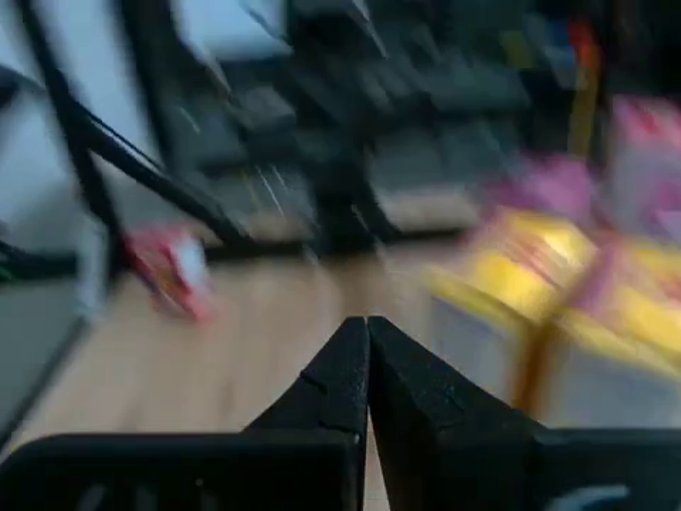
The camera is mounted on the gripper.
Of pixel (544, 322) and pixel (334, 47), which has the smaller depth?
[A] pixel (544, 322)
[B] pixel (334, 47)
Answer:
[A] pixel (544, 322)
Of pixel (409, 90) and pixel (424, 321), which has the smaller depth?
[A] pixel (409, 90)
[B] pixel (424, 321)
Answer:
[B] pixel (424, 321)
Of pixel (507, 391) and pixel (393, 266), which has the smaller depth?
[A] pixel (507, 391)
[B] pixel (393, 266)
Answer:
[A] pixel (507, 391)
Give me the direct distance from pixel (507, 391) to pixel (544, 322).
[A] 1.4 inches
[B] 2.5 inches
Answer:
[A] 1.4 inches
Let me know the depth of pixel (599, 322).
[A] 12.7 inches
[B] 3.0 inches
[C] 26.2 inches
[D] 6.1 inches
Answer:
[D] 6.1 inches
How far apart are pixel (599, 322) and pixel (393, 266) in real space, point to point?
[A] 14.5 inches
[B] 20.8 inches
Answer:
[B] 20.8 inches
